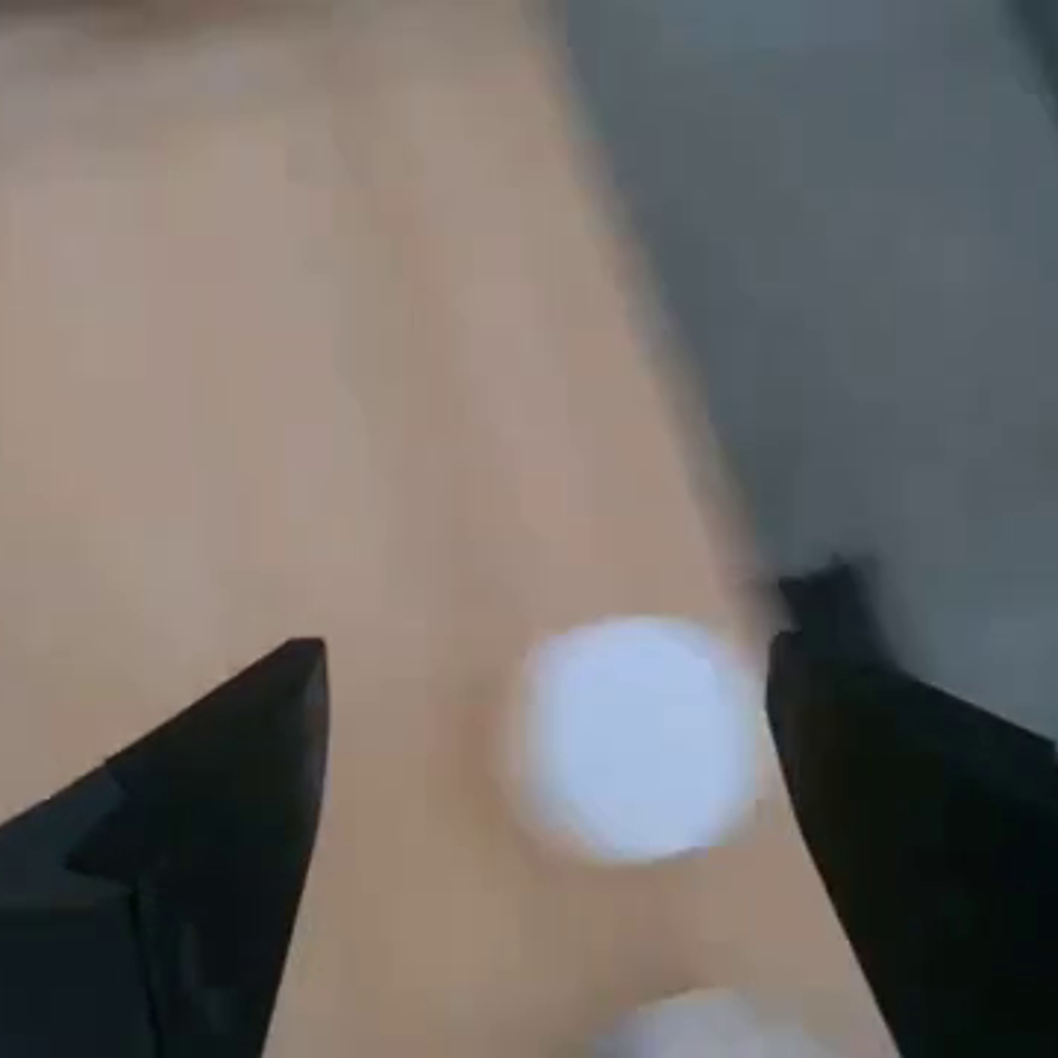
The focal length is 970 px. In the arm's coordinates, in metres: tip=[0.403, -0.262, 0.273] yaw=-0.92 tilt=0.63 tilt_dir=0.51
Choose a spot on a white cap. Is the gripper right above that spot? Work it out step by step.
White cap: at (636, 733)
Spot straight below the gripper: (453, 748)
Gap right in the picture ≈ 0.027 m
Gap up in the picture ≈ 0.001 m
Picture right, in the arm's axes = (cos(yaw), sin(yaw)) = (cos(-0.92), sin(-0.92)) = (0.606, -0.796)
Picture up, in the arm's axes = (-sin(yaw), cos(yaw)) = (0.796, 0.606)
Move = gap right · picture right + gap up · picture up = 0.027 · (0.606, -0.796) + 0.001 · (0.796, 0.606) = (0.017, -0.021) m
New position = tip + move = (0.403, -0.262) + (0.017, -0.021) = (0.420, -0.283) m
Distance to move = √(0.017² + (-0.021)²) = 0.027 m
Lined up (within 0.02 m)? 0.027 ≥ 0.02, so no
